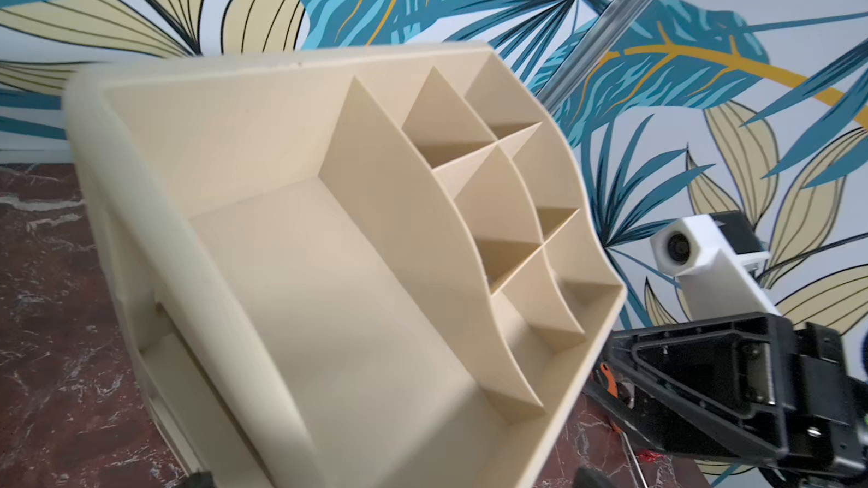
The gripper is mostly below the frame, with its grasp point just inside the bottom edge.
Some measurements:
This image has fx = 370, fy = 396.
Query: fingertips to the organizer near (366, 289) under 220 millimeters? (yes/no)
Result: yes
